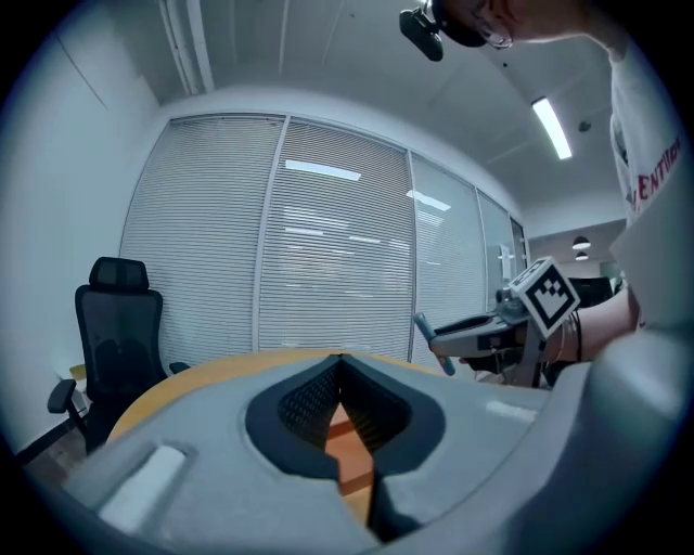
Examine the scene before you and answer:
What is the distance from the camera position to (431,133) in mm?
1447

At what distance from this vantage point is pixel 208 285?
0.777 metres

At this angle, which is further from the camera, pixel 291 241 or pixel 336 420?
pixel 291 241

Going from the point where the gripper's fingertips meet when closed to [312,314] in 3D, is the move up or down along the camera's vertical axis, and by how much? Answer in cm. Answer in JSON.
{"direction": "down", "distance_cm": 18.1}

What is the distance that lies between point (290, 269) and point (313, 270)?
0.141m

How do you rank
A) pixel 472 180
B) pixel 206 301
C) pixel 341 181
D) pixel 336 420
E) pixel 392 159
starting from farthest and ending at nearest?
pixel 472 180
pixel 392 159
pixel 341 181
pixel 206 301
pixel 336 420

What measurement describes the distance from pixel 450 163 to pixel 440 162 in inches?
9.31

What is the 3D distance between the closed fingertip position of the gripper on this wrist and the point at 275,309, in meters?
0.892

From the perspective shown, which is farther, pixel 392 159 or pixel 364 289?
pixel 392 159

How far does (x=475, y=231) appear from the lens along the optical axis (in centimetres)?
152.0

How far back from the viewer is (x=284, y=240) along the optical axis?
3.033 feet

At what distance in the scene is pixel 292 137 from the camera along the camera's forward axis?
961 millimetres

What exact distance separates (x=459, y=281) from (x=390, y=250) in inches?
31.79

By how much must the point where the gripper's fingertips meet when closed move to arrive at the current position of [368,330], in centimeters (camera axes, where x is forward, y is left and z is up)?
(94.8, -13.8, -31.1)

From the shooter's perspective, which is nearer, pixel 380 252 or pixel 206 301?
pixel 206 301

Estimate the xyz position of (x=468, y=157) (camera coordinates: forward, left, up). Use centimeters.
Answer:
(167.1, -171.7, 165.8)

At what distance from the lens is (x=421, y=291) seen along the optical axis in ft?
3.951

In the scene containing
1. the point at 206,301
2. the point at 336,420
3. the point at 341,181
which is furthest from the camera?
the point at 341,181

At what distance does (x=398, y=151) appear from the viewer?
125.4 cm

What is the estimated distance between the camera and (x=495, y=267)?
1.619m

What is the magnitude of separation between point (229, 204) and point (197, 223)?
0.750 feet

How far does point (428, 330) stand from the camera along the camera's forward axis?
211mm

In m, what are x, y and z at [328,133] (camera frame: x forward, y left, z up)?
(1.049, 0.144, 1.124)

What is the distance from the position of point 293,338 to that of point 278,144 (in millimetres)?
1315

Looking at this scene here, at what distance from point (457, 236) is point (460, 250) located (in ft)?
0.464

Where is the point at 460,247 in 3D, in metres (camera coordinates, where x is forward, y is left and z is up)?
(1.400, -1.113, 0.275)

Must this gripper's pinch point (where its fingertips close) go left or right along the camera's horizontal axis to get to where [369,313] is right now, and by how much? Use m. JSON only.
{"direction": "right", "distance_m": 0.145}
